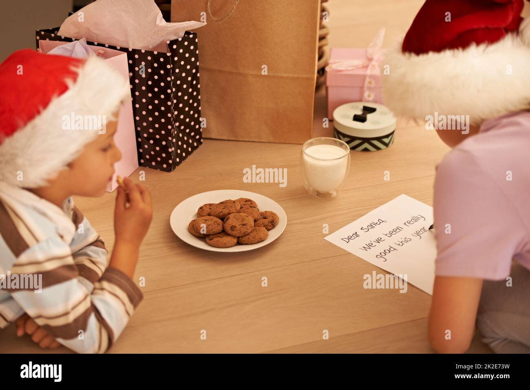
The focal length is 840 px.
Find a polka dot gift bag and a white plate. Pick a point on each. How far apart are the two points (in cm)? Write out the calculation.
Polka dot gift bag: at (162, 99), depth ≈ 153.6 cm
White plate: at (217, 197), depth ≈ 149.1 cm
Difference across the image ≈ 20.7 cm
Depth difference = 153.6 - 149.1 = 4.5 cm
Distance = √(difference across the image² + depth difference²) = √(20.7² + 4.5²) = 21.2 cm
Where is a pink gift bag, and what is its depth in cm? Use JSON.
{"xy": [123, 116], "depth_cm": 152.7}
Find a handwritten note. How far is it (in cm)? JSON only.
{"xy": [394, 240], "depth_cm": 141.7}
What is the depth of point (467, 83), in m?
1.143
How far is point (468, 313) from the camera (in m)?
1.168
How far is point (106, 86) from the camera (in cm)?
113.5
